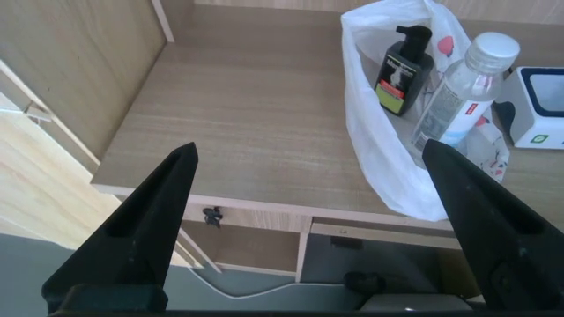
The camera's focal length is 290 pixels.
Which of these is closer to the viewer: the point at [33, 222] or the bag at [379, 151]? -> Closer: the bag at [379, 151]
Is the point at [160, 151] nearer to the point the photo was taken from than the point at [138, 272]? -> no
Depth reading at the point at [228, 296]? -> About 39.6 inches.
